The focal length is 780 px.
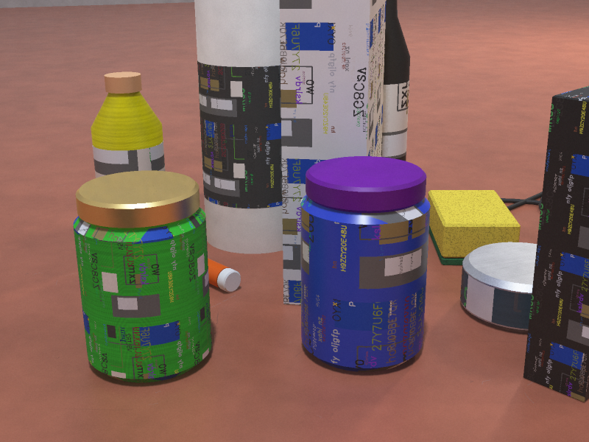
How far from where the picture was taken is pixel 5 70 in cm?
162.3

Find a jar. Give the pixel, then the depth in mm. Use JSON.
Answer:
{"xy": [364, 261], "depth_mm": 441}

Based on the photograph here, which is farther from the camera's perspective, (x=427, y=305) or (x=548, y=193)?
(x=427, y=305)

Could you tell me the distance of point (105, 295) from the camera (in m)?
0.440

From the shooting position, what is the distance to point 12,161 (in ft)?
3.073

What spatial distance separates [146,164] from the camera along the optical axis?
65.2cm

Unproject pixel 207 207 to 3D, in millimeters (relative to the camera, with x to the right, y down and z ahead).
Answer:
(-74, -12, 665)

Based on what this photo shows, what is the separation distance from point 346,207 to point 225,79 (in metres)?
0.216

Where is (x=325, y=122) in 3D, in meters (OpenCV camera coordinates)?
(0.021, -0.064, 0.511)

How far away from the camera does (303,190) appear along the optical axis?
20.81 inches

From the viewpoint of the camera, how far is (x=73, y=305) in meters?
0.562

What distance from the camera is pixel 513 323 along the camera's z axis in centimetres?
51.3

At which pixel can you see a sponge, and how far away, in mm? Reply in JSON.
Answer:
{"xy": [468, 222], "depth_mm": 616}

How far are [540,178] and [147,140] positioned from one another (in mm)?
442

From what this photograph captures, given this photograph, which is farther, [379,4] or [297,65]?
[379,4]

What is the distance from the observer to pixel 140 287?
1.427 ft

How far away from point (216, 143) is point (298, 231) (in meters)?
0.132

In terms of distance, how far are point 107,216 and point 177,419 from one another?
117 mm

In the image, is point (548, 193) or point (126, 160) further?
point (126, 160)
